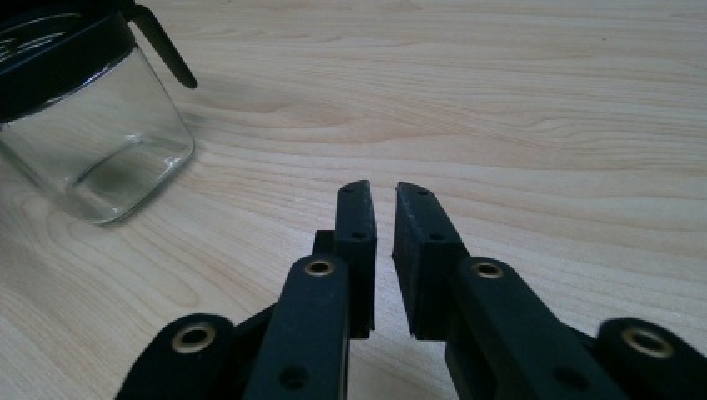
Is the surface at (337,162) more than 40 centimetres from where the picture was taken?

no

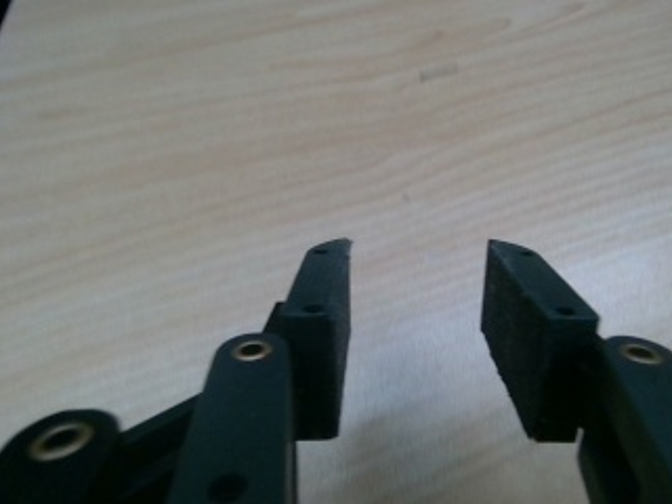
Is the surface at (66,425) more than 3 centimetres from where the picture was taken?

yes

